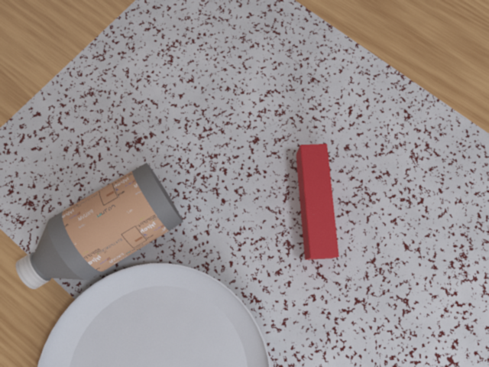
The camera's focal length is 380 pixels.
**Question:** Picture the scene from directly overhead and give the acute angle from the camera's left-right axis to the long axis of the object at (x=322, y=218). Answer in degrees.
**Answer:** 87

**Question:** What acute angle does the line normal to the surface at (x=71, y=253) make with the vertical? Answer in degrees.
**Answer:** 23

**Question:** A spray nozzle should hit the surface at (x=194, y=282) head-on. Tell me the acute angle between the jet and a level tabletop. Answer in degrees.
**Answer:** 54

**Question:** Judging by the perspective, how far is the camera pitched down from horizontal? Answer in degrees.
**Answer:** 76

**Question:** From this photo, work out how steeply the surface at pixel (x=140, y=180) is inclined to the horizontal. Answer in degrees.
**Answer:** 21

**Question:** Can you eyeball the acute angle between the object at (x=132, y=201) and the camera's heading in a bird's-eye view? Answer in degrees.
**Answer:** 57

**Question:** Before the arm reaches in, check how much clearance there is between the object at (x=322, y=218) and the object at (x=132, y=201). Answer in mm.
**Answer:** 116

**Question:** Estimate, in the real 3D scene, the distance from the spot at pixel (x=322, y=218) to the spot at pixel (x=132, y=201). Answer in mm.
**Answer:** 173

